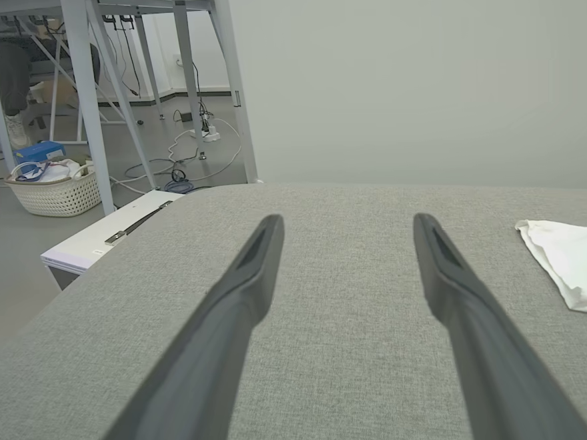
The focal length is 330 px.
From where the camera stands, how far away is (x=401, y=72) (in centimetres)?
59.8

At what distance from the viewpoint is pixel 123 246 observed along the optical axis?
431mm

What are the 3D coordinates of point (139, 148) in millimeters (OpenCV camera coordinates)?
(-606, -287, 1347)

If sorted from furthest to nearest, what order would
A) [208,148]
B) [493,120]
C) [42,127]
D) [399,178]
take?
[42,127] → [208,148] → [399,178] → [493,120]

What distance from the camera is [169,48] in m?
2.807

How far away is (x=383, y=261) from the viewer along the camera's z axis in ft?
1.030

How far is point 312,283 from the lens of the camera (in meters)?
0.304

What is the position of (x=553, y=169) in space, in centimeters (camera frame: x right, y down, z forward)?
(54.8, -10.7, 61.4)

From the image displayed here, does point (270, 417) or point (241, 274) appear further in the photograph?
point (270, 417)

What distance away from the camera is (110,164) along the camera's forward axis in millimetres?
1772

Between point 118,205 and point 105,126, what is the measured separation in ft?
4.967

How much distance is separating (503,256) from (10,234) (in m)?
1.536

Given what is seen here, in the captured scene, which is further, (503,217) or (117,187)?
(117,187)

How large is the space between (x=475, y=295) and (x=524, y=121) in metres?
0.694

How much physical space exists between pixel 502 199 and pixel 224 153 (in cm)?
154.9

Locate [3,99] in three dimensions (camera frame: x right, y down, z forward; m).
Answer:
(-1.602, -0.668, 1.890)

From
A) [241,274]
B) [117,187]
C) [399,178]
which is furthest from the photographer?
[117,187]

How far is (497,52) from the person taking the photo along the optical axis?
0.533 metres

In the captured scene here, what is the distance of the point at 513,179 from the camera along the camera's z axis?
0.648m

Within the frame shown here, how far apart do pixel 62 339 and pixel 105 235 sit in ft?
1.877

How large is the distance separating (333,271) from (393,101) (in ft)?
1.519

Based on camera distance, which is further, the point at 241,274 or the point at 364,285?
the point at 364,285

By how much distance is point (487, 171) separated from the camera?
0.655 metres
